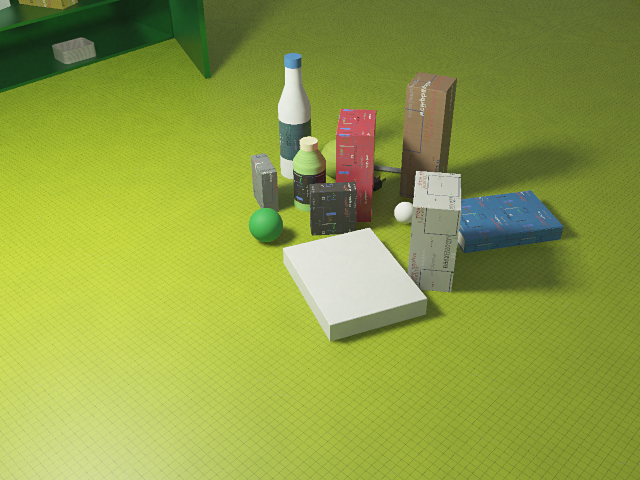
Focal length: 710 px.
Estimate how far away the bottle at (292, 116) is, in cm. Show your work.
Physical size ~ 5.8 cm
Edge pixels: (278, 116), (310, 116)
Size in the image = 310 - 278 = 32 px
Depth = focal length * physical size / size in the image = 710 * 5.8 / 32 = 128.7 cm
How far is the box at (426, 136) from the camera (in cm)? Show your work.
Physical size ~ 8.3 cm
Edge pixels: (403, 134), (450, 139)
Size in the image = sqrt((450 - 403)**2 + (139 - 134)**2) = 47 px
Depth = focal length * physical size / size in the image = 710 * 8.3 / 47 = 125.4 cm
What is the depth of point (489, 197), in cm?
124.1
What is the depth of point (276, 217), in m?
1.15
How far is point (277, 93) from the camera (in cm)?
167.5
